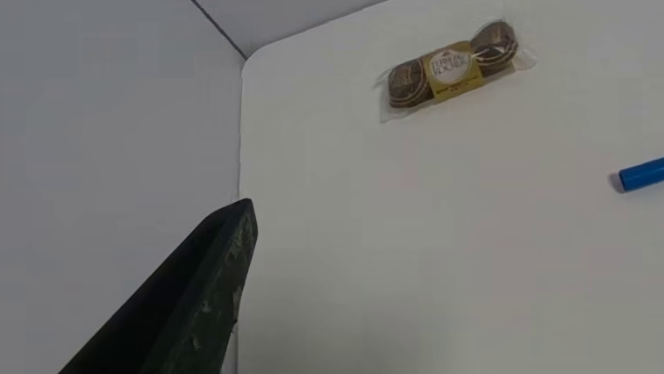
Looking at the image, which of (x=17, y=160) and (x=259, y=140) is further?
(x=259, y=140)

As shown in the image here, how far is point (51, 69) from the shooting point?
1.291 feet

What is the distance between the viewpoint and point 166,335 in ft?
0.27

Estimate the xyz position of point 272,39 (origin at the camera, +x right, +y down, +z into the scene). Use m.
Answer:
(-0.059, -0.152, 0.611)

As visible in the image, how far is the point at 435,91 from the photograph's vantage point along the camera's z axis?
0.47 meters

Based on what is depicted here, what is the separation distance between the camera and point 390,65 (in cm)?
51.5

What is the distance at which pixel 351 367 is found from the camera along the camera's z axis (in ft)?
1.35

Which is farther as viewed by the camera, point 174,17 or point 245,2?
point 245,2

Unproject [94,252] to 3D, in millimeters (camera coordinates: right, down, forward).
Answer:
(-148, 42, 378)

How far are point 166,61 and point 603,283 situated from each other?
15.18 inches

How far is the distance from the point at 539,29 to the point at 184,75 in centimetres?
30.4

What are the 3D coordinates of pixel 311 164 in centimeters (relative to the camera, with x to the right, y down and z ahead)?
(-1.6, -1.9, 50.8)

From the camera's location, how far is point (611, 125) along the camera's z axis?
1.297 ft

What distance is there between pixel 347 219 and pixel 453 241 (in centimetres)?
9.4

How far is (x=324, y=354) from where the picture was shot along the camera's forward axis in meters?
0.42

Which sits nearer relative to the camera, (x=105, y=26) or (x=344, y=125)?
(x=105, y=26)

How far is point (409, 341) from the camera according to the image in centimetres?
39.8

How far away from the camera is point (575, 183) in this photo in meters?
0.39

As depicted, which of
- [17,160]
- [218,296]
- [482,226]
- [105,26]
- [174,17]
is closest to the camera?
[218,296]

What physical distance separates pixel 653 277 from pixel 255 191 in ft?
1.10

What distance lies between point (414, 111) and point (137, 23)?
233 mm

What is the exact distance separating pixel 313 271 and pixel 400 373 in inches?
4.44

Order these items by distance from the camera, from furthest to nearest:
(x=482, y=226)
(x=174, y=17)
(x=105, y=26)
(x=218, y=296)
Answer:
(x=174, y=17) > (x=105, y=26) > (x=482, y=226) > (x=218, y=296)
